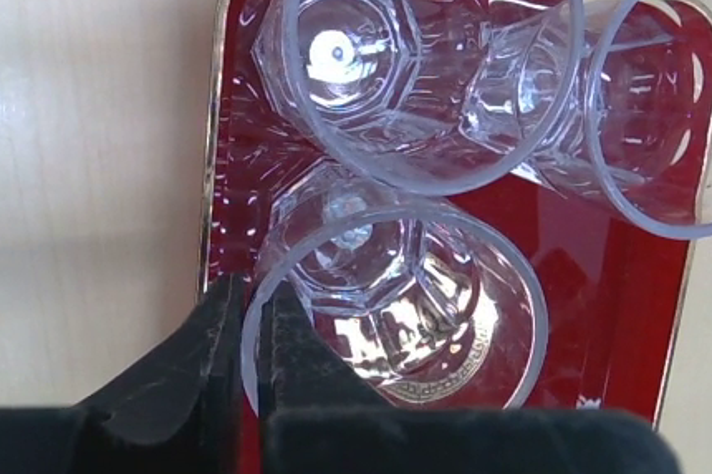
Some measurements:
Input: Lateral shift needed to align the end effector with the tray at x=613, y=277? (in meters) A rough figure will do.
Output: right by 0.12 metres
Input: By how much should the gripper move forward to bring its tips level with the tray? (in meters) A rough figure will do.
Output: around 0.05 metres
